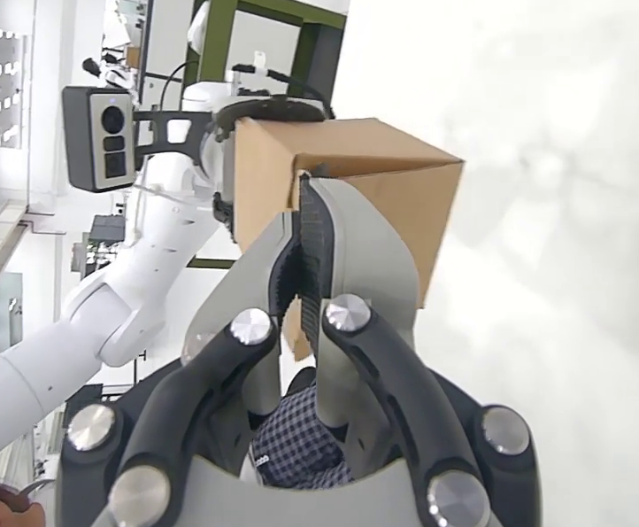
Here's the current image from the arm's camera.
Q: What's the camera depth reading for the spot at (356, 268)?
A: Maybe 9.9 centimeters.
Q: Can you estimate how far the spot at (444, 454) is from the spot at (435, 434)?
A: 0.3 centimeters
Q: which one is more distant the spot at (31, 156) or the spot at (495, 106)
A: The spot at (31, 156) lies farther out.
Q: Distance between the spot at (86, 3) and the spot at (12, 80) please
A: Around 142.2 centimeters.
Q: Guess how far the spot at (86, 3) is from the lens.
A: Around 475.0 centimeters.
Q: Has the spot at (12, 80) got more than 210 centimeters of space between it and the camera? True or false?
A: true
